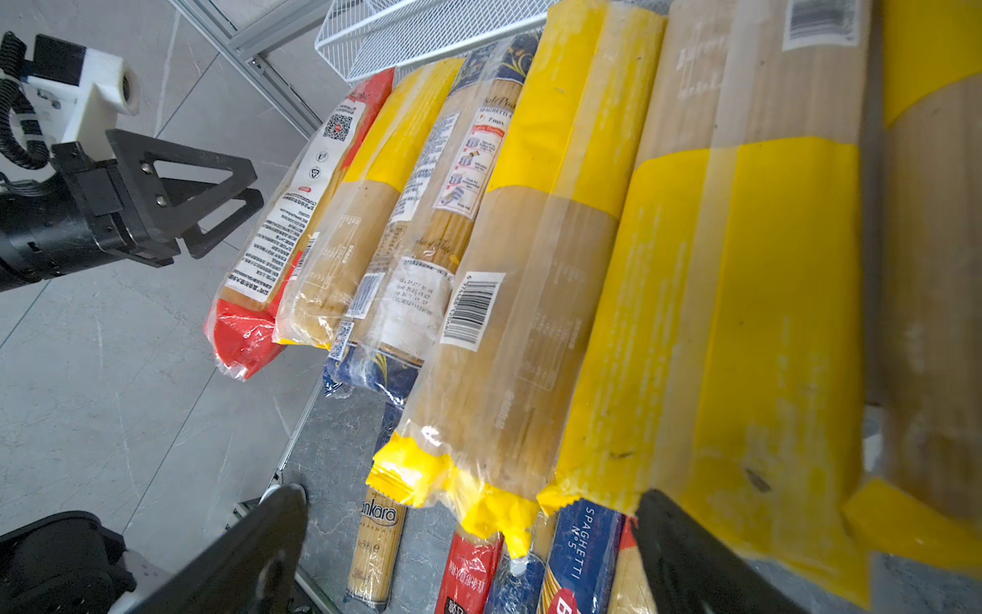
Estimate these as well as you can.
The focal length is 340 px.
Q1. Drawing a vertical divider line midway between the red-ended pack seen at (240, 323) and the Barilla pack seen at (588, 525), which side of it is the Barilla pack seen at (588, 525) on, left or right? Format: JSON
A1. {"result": "right"}

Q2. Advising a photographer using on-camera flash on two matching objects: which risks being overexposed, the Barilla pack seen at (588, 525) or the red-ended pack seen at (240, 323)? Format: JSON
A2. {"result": "the red-ended pack"}

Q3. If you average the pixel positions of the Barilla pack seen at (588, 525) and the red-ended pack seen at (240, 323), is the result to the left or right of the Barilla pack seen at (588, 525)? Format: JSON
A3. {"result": "left"}

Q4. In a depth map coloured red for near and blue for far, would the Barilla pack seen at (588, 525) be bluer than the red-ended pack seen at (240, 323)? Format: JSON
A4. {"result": "yes"}

